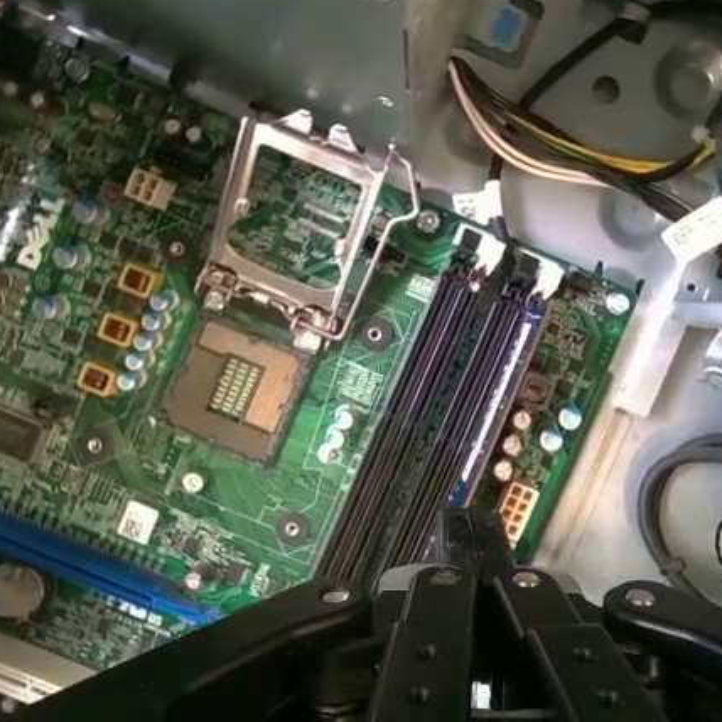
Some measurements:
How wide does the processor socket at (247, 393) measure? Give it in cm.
Around 4.0 centimeters, I'd say.

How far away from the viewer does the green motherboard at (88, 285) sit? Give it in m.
0.229 meters.

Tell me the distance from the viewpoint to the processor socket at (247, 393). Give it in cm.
Estimated at 23.2 centimeters.

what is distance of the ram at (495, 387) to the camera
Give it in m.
Estimated at 0.228 meters.

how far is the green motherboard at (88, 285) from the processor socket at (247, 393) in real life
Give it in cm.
roughly 6.6 centimeters

